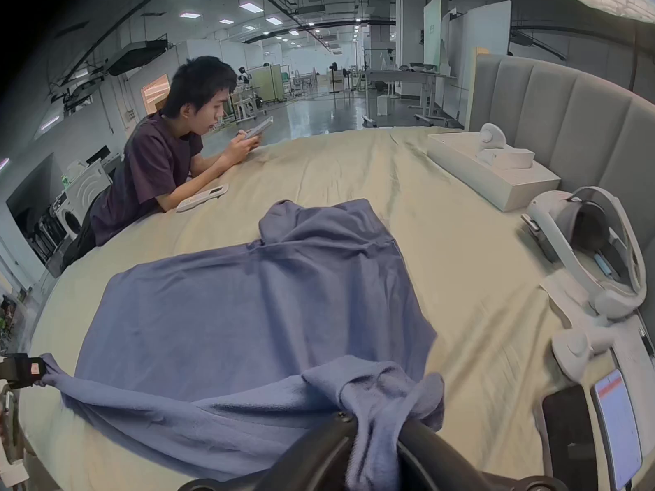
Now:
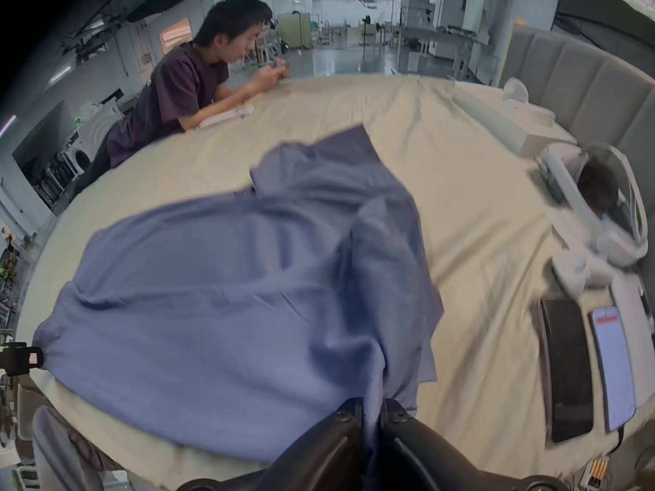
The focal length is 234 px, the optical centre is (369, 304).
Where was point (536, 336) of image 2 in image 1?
[539, 437]
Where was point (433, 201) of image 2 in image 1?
[424, 305]
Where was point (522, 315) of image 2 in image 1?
[525, 419]
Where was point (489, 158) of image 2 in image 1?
[476, 226]
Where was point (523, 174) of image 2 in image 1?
[512, 234]
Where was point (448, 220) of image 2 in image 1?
[442, 328]
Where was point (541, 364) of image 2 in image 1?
[543, 461]
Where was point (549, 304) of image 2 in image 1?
[551, 398]
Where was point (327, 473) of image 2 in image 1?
on the gripper
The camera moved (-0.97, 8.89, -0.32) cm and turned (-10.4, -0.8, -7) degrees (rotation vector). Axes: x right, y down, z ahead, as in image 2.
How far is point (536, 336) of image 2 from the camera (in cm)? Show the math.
In image 1: (539, 437)
Lens distortion: too large to triangulate
Depth by eye ≈ 19.7 cm
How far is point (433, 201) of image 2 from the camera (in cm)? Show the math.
In image 1: (424, 305)
Lens distortion: too large to triangulate
Depth by eye ≈ 26.6 cm
